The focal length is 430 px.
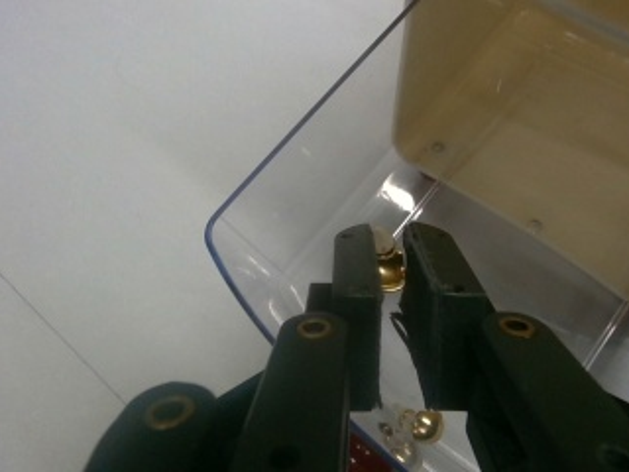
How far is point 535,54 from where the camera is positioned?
174 mm

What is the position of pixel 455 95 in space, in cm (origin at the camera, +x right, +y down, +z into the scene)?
(5.8, -5.8, 17.0)

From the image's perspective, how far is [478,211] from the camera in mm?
169

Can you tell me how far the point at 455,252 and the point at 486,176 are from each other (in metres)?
0.080

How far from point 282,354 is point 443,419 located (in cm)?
9.6

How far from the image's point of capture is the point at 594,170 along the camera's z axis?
15.3 centimetres

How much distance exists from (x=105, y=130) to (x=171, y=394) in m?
0.187

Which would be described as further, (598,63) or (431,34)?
(598,63)

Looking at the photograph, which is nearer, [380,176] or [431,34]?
[431,34]

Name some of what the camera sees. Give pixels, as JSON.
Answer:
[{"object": "small gold bead", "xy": [388, 268]}, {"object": "clear tray", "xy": [260, 244]}]

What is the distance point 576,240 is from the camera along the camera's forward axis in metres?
0.142

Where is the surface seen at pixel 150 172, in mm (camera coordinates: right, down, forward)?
(-74, -29, 200)

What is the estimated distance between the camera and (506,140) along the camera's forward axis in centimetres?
16.2

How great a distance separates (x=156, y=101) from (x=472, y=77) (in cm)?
15.1

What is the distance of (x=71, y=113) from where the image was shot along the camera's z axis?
0.727ft

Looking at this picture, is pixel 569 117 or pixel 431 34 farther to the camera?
pixel 569 117

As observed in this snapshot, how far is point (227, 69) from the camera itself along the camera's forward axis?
0.734 ft

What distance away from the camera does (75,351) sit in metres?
0.167
